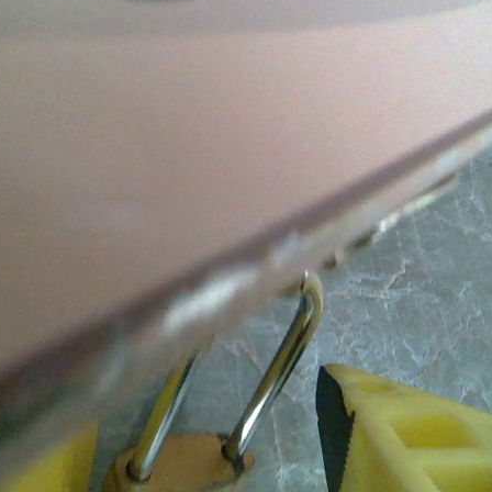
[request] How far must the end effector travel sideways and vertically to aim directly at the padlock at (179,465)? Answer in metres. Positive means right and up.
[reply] -0.006, -0.007
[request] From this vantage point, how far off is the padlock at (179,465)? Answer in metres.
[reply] 0.085
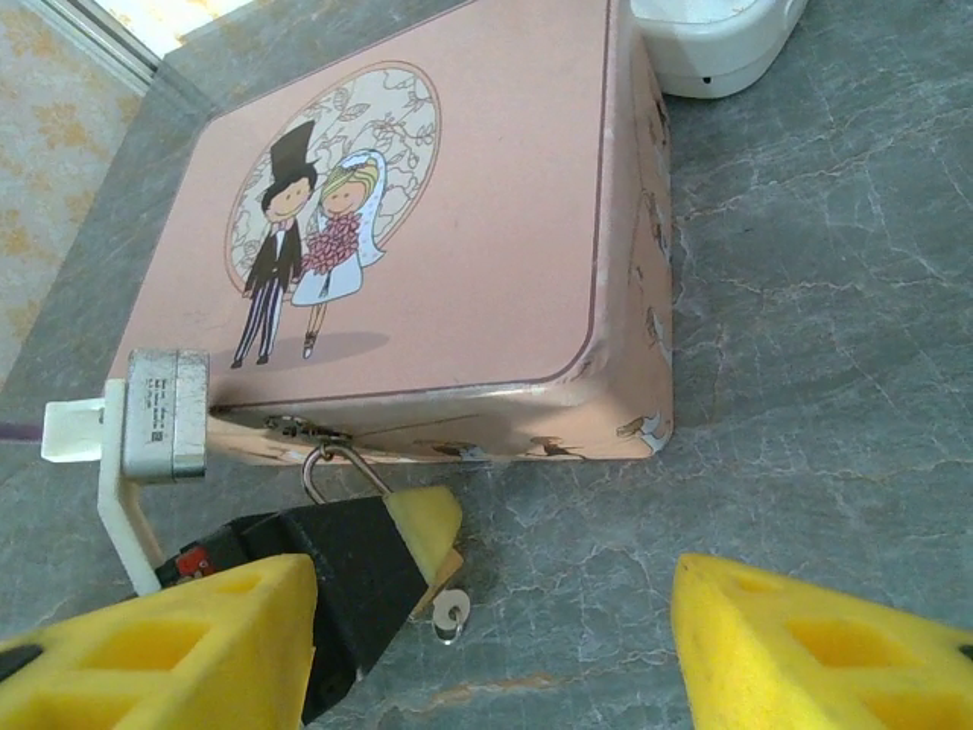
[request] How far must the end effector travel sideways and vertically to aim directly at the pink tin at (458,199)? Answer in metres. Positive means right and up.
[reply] -0.012, 0.033
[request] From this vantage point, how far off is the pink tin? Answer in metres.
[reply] 0.203
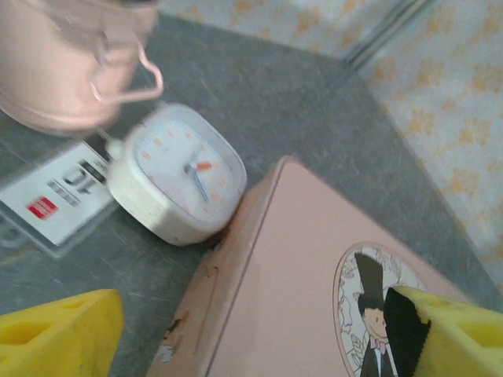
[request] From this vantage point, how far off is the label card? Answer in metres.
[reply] 0.192
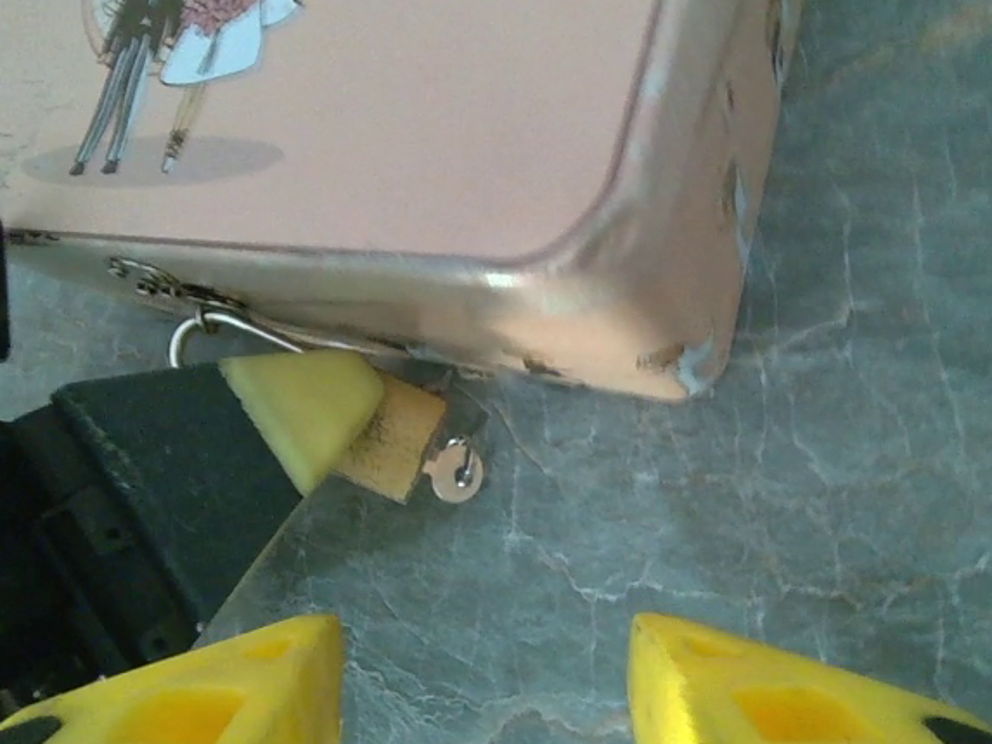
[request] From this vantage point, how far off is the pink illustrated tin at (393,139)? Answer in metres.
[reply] 0.121
